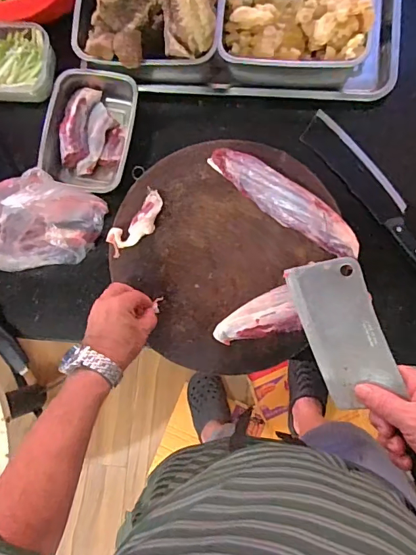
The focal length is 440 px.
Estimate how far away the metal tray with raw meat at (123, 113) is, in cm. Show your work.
Opposite edges: (102, 70), (75, 186)
True size: about 18.4 cm
Apparent size = sqrt((102 - 75)^2 + (186 - 70)^2) = 119 px
Depth = focal length * true size / apparent size = 440 * 18.4 / 119 = 68.0 cm
